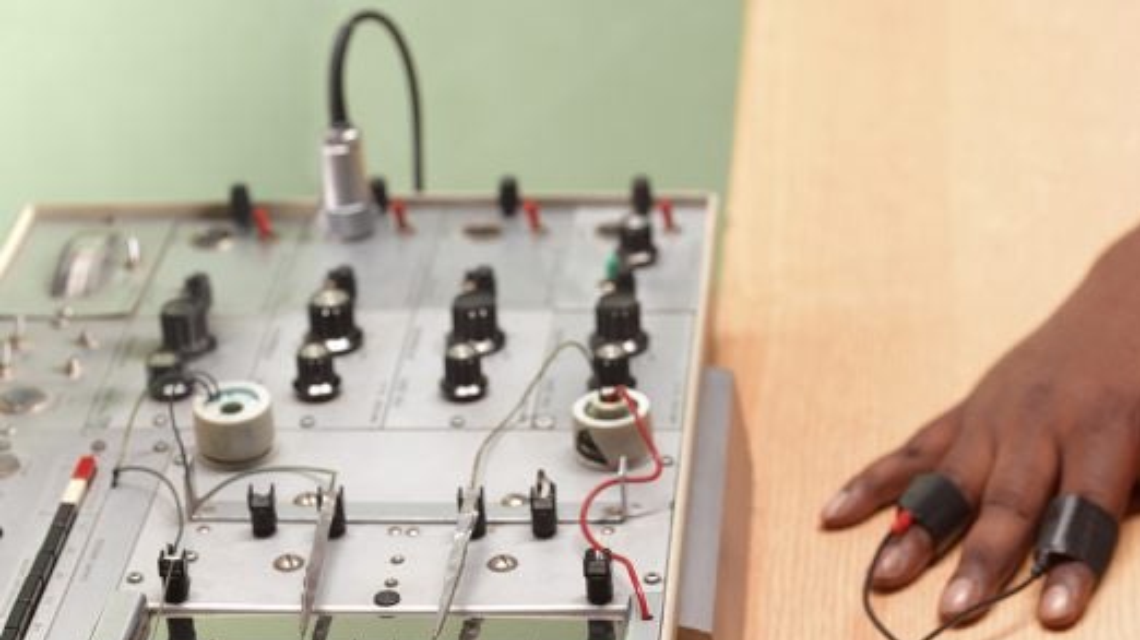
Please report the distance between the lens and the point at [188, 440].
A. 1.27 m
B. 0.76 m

A

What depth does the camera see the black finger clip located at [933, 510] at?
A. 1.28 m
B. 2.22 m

A

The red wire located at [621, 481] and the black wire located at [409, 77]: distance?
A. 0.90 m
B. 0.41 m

B

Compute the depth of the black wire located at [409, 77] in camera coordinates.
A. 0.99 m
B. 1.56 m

B

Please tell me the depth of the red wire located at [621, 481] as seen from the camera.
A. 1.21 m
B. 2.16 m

A

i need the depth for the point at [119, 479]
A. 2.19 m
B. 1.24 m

B

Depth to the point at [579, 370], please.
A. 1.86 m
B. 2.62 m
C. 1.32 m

C

